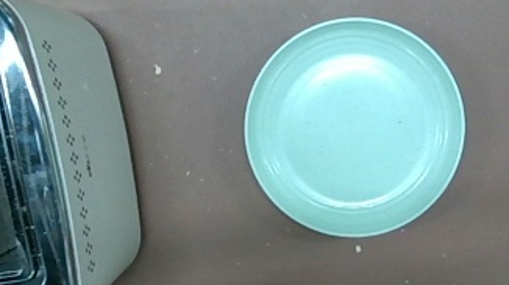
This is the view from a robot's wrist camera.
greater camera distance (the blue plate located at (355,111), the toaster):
blue plate
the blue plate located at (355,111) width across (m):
0.198
